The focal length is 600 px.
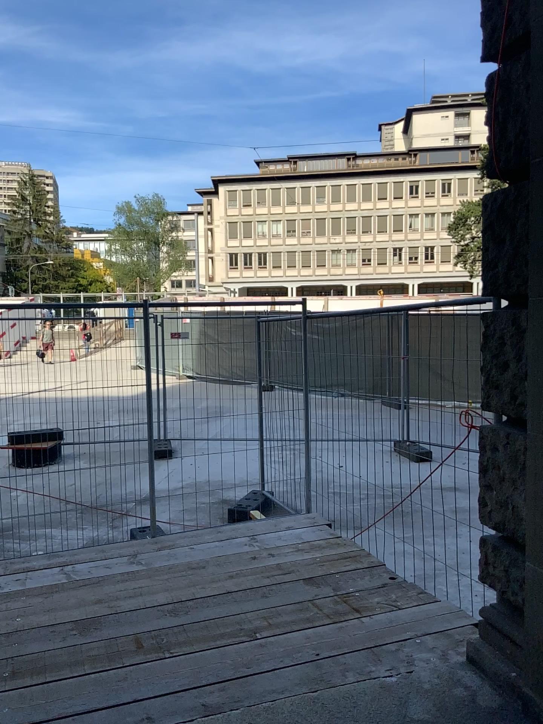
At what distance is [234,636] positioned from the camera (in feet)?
9.94

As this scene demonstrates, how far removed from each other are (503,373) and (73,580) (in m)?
2.81

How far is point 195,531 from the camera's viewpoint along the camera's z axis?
4641 millimetres

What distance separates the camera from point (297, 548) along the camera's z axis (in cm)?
416

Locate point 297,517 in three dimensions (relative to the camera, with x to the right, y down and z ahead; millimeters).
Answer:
(220, 1352, 4973)

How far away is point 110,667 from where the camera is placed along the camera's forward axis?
277cm

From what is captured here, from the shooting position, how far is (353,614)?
326 cm

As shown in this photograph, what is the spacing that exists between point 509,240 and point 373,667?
1996 millimetres

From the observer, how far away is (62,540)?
4.29 metres

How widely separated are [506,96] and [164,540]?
355cm

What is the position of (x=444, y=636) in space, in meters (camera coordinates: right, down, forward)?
(0.87, 1.41, 3.00)

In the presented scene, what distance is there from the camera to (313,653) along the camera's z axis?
2869mm

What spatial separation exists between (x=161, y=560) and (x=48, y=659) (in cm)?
120

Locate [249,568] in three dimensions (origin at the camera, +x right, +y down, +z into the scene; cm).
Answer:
(-14, 137, 384)

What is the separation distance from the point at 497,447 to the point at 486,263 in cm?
80

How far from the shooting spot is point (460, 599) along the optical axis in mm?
4227

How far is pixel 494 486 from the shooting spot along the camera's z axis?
8.56 feet
